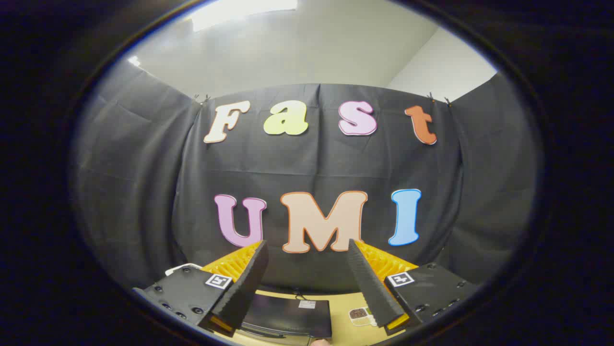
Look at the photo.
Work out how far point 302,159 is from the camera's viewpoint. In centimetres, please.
69.7cm
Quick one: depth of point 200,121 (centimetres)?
83.7cm
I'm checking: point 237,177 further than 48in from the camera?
no
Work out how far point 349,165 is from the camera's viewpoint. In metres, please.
0.675m
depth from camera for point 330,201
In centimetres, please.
64.4cm
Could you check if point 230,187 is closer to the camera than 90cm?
yes
